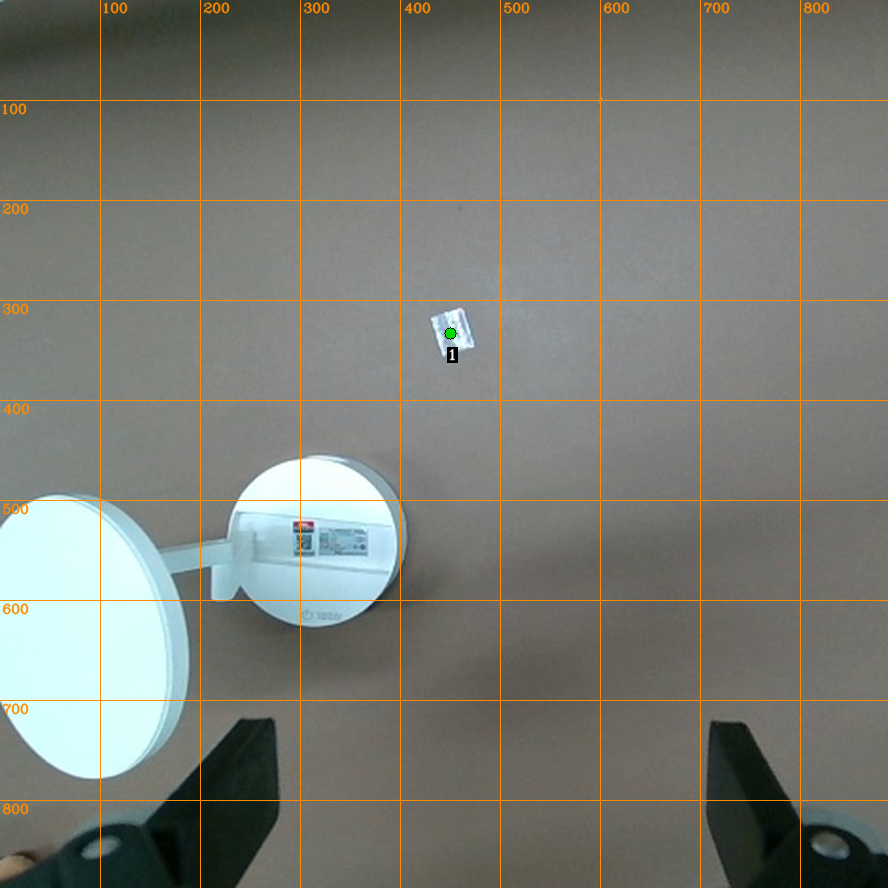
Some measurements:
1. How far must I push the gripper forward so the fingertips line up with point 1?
About 37.6 cm.
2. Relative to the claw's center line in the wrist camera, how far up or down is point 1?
12.2 cm up.
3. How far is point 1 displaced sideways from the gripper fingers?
5.5 cm to the left.
